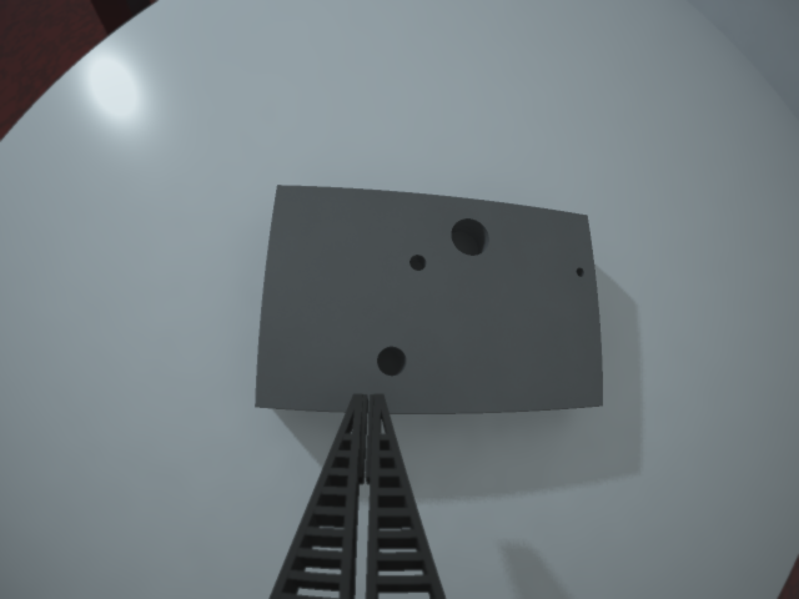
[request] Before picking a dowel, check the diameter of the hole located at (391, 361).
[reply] 1.1 cm.
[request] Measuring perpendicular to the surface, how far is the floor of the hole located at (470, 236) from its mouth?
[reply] 1.5 cm.
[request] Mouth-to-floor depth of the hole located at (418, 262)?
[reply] 0.8 cm.
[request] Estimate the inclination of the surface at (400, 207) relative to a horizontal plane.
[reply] 0 deg.
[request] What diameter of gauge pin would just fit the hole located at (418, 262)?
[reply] 0.7 cm.
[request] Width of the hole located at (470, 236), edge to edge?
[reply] 1.7 cm.
